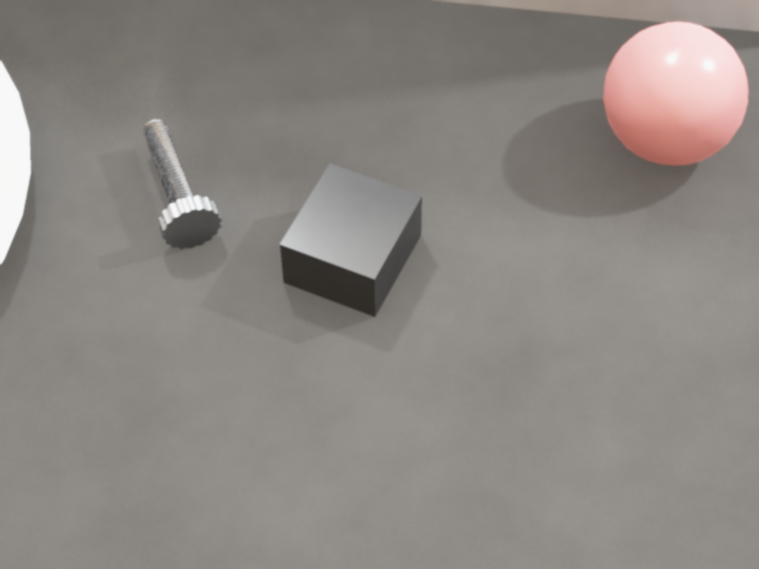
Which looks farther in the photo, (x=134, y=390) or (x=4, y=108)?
(x=4, y=108)

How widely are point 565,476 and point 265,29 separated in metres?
0.251

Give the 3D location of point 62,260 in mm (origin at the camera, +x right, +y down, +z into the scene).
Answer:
(-125, -10, 700)

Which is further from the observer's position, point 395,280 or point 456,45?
point 456,45

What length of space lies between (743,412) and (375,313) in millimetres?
143

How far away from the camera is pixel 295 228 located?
67.7 centimetres

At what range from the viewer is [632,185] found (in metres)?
0.719

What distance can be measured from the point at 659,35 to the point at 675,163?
0.051 meters

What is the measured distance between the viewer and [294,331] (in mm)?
679

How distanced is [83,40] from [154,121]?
7.3 cm

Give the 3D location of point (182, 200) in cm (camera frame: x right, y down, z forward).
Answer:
(-7.6, -3.2, 68.7)

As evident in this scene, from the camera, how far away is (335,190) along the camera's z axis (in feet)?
2.255

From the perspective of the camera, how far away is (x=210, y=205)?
0.689m

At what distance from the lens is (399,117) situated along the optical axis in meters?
0.742

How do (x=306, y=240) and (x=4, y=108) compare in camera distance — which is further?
(x=4, y=108)

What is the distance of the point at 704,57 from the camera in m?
0.685

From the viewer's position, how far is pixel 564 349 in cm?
67.3
